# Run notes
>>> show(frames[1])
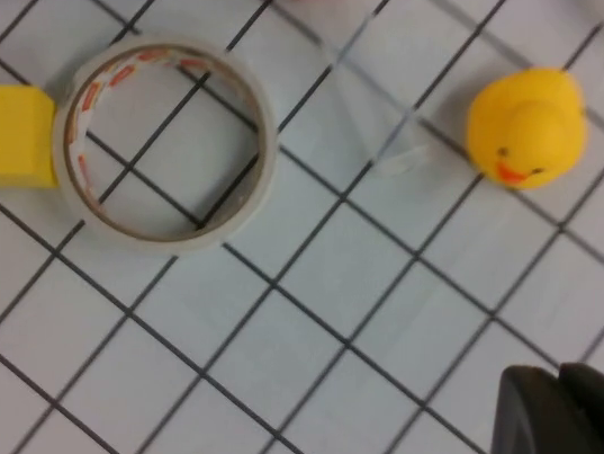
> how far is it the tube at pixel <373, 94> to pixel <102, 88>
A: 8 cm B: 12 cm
B
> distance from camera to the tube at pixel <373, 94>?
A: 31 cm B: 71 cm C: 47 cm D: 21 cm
A
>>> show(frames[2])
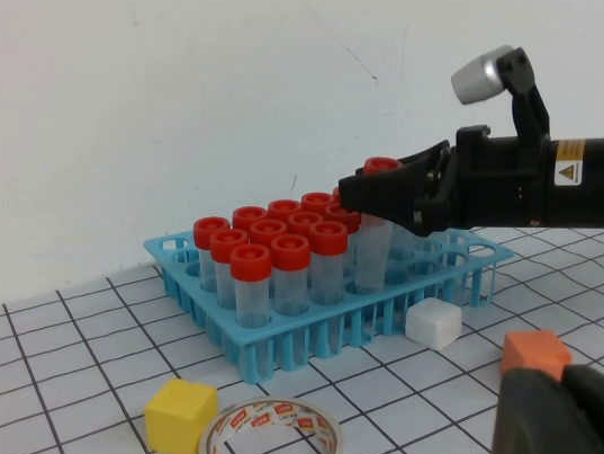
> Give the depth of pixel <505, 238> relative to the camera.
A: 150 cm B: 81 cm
B
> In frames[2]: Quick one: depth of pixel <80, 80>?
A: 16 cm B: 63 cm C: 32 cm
B
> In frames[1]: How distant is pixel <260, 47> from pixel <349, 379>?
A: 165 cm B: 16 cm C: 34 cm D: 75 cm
B
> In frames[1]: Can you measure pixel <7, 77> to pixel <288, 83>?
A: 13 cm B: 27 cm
A
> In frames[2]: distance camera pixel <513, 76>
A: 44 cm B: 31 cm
A
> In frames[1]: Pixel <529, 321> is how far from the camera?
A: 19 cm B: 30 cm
B
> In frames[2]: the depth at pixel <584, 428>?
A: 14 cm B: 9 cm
B
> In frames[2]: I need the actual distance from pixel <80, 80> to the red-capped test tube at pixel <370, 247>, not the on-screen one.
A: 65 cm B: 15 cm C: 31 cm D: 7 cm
C
